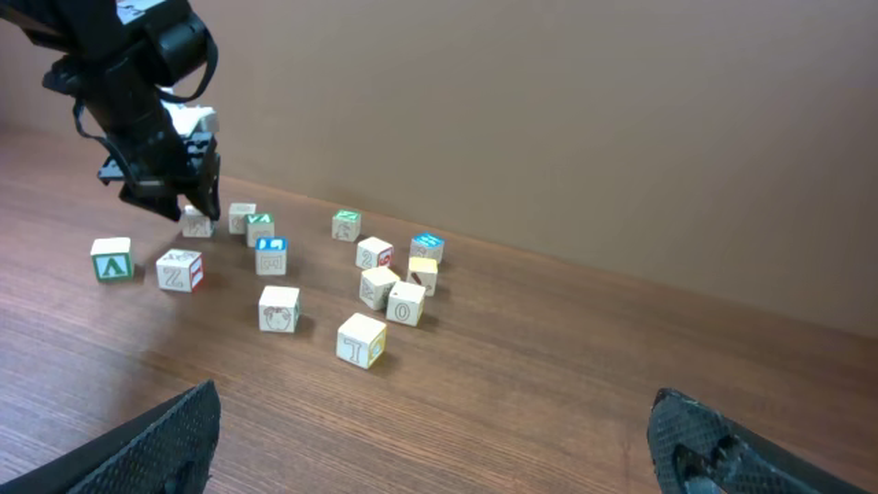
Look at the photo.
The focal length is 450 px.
After mirroring the image left-to-right, would the small wooden cube at (111, 249) sit to the left or right of the cream oval-marked cube at (361, 342)?
1) right
2) left
=> 1)
A pointer held at the cream oval-marked cube at (361, 342) should indicate the small wooden cube at (111, 249). Which way in the image does it aim horizontally, right or left?
1) right
2) left
=> 2)
Which has less clearance from the photo's bottom edge, the small wooden cube at (111, 249) or the cream oval-marked cube at (361, 342)?
1) the cream oval-marked cube
2) the small wooden cube
=> 1)
